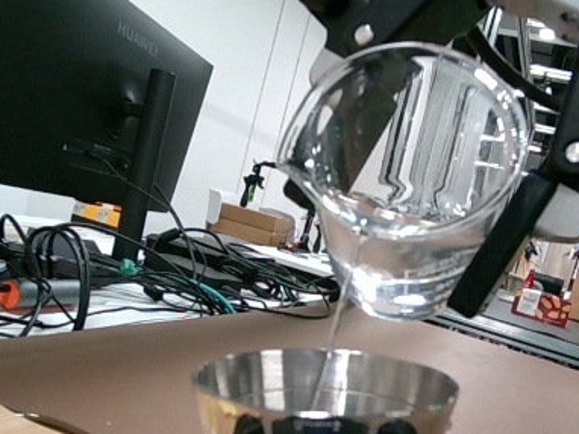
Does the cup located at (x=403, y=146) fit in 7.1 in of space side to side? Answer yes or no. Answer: yes
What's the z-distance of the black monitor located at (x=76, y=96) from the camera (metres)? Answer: 0.844
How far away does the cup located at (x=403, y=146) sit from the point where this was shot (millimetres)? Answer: 189
